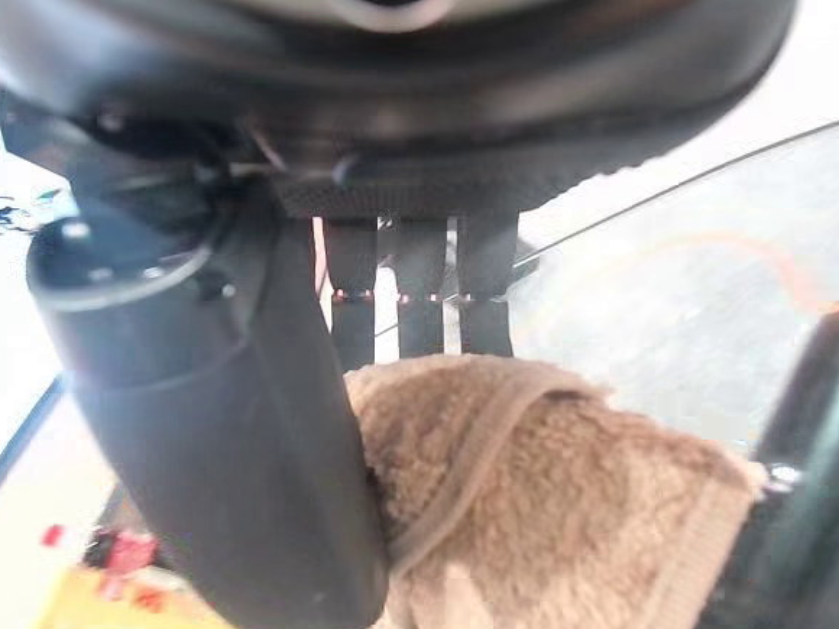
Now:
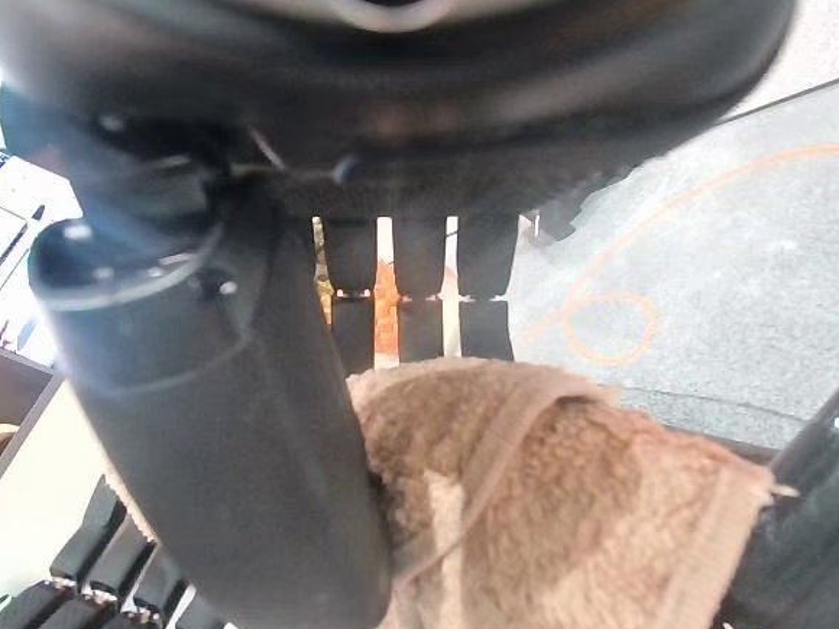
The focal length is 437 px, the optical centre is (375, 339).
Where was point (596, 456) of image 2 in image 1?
moved
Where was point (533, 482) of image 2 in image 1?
moved
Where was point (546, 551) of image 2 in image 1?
moved
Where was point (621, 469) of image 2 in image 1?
moved
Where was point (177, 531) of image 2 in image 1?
on the gripper
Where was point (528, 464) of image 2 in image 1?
moved
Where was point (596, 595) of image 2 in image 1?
moved
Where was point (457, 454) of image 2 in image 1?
moved
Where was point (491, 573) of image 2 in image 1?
moved
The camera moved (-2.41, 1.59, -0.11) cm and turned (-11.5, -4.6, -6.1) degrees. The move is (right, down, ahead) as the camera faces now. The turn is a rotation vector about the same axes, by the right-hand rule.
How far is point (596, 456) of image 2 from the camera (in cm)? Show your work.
In image 1: it moved, so can't triangulate
Estimated depth ~ 6.7 cm
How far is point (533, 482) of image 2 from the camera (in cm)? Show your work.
In image 1: it moved, so can't triangulate
Estimated depth ~ 6.9 cm
